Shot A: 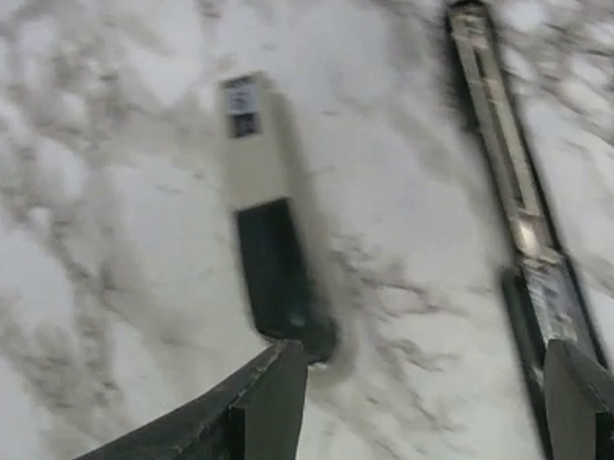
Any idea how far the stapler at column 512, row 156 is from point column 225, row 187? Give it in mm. 148 millimetres
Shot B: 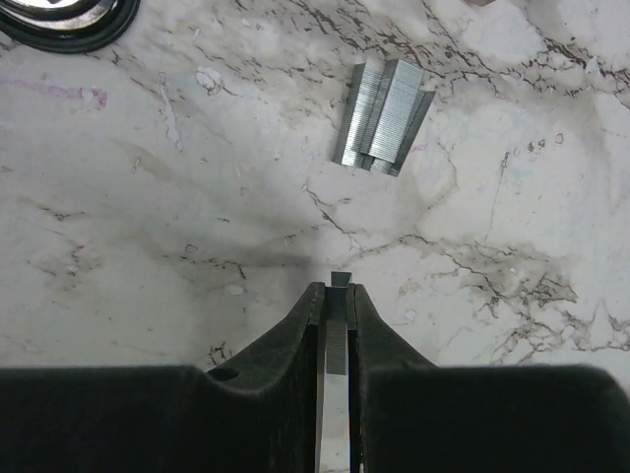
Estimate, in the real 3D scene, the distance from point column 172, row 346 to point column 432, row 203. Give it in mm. 119 millimetres
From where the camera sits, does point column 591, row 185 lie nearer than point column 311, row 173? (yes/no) no
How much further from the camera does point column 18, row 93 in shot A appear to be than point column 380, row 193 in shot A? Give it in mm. 78 millimetres
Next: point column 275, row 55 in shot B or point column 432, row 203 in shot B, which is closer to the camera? point column 275, row 55 in shot B
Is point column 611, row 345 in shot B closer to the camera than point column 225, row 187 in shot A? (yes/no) yes
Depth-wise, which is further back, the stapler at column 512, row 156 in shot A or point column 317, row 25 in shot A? point column 317, row 25 in shot A
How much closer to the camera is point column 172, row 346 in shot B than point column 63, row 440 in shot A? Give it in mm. 182 millimetres
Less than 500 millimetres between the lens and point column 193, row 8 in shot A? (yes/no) yes
